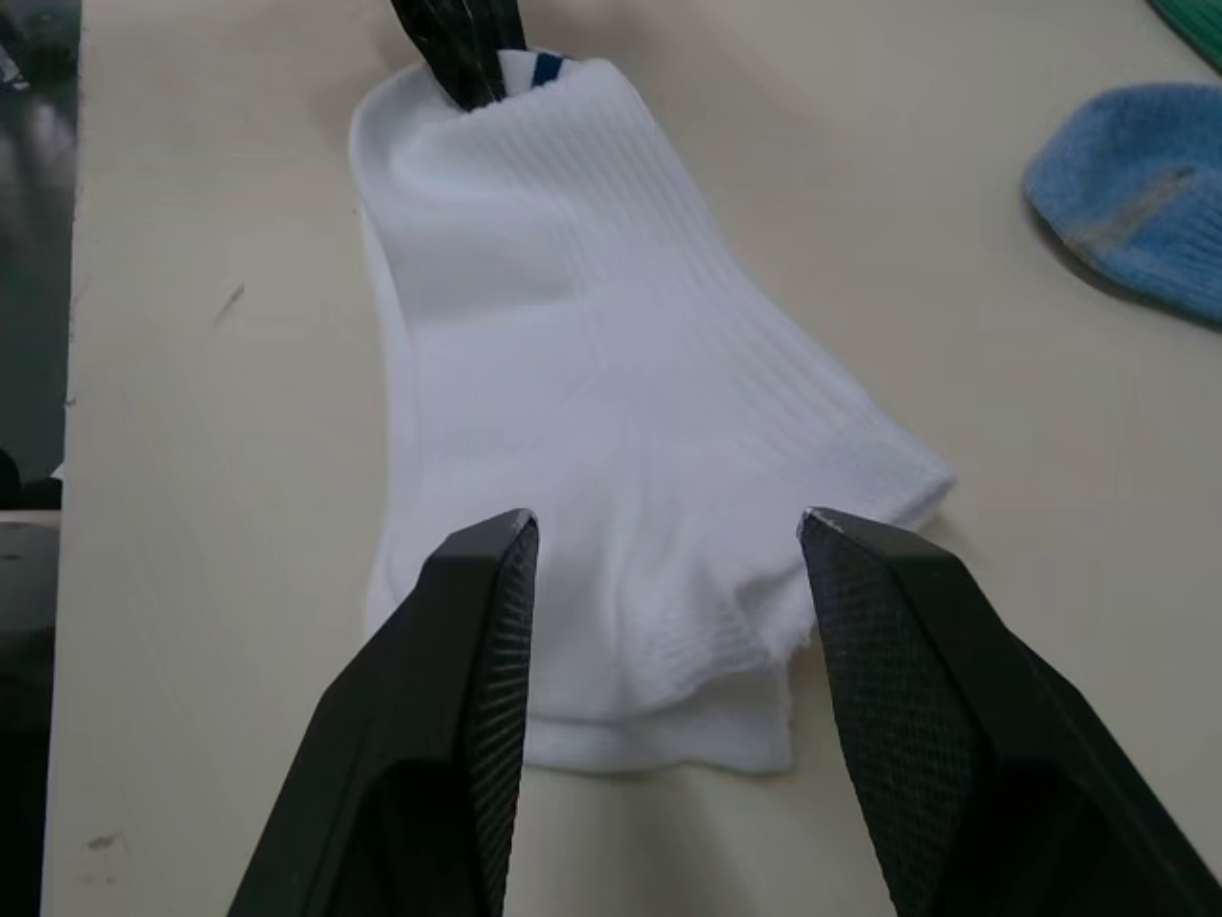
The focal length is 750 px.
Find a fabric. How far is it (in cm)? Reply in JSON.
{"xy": [592, 371], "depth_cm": 16.9}
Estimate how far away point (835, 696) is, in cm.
9.2
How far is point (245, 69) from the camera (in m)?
0.272
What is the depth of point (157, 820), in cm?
12.9
